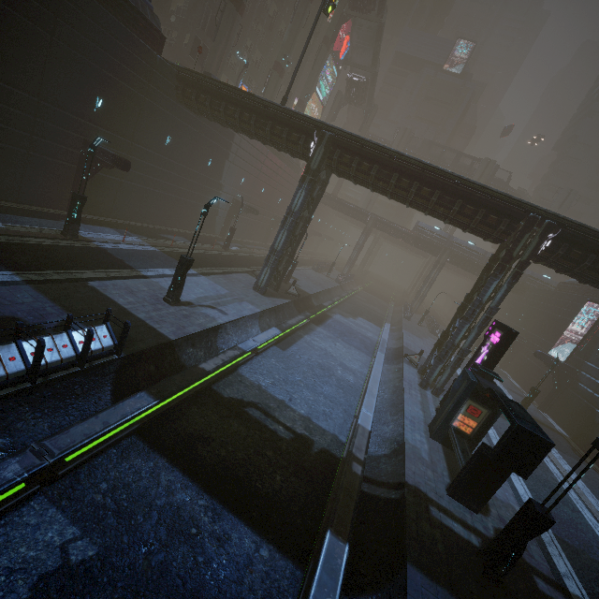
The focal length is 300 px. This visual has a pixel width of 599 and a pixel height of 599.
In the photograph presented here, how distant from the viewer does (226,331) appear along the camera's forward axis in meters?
15.6

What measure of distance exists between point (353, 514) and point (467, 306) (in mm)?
16521

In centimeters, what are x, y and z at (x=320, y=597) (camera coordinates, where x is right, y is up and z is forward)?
(45, -630, 633)

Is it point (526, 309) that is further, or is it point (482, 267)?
point (482, 267)

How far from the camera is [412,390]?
18.5 meters

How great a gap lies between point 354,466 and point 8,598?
8746 millimetres

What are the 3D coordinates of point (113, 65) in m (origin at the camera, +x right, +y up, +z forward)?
(-11.45, 14.45, 18.45)

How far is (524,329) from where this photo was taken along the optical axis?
133 feet

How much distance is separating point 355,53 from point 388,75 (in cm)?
3373

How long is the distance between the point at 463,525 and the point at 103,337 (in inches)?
513

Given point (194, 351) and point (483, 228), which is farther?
point (483, 228)

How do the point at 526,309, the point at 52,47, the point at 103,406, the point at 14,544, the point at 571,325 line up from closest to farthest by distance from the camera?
1. the point at 14,544
2. the point at 103,406
3. the point at 52,47
4. the point at 571,325
5. the point at 526,309

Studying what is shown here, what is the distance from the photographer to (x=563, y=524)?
40.5ft

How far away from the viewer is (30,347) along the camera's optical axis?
25.1 feet

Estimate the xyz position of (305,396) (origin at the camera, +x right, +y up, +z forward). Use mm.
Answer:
(297, -4725, 14609)

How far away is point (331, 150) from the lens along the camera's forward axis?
19.4 meters

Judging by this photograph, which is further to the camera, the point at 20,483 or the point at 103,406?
the point at 103,406

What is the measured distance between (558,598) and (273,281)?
795 inches

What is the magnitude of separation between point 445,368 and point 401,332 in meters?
13.4

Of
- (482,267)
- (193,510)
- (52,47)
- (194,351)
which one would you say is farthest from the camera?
(482,267)

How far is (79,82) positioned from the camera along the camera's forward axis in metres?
17.6

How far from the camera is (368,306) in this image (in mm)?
44750

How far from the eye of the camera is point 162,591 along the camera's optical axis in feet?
19.3
